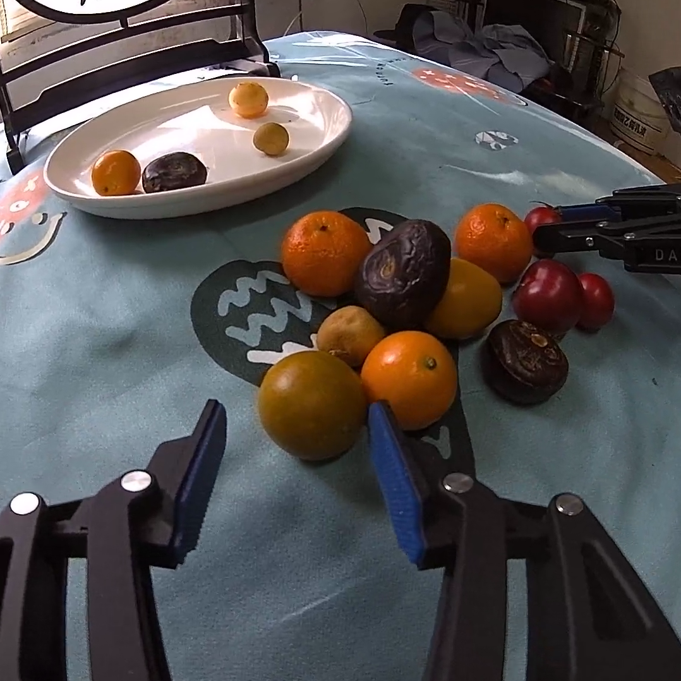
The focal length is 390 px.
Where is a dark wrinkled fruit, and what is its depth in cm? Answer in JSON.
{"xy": [402, 277], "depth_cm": 14.5}
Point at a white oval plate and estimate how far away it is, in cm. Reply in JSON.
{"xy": [188, 117], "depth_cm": 35.1}
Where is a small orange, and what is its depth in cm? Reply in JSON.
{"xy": [409, 371], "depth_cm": 12.6}
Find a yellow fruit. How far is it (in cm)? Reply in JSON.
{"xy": [469, 306], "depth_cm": 15.6}
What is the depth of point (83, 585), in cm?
10.0
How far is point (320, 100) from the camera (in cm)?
32.0
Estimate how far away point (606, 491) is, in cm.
11.6
